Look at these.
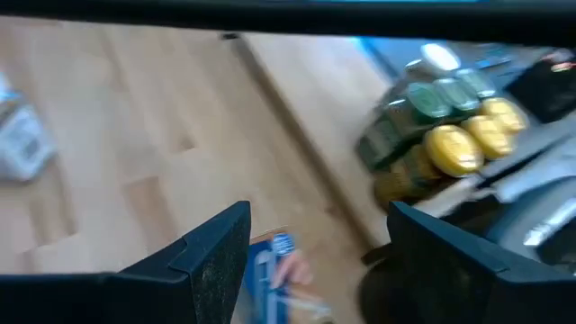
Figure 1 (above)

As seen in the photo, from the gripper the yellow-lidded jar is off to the right.
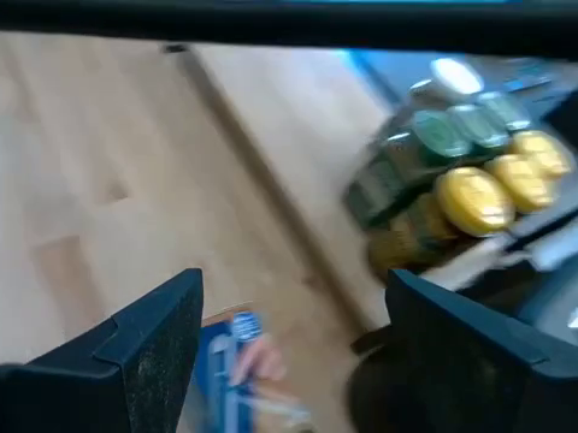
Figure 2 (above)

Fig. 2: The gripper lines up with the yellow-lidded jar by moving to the right.
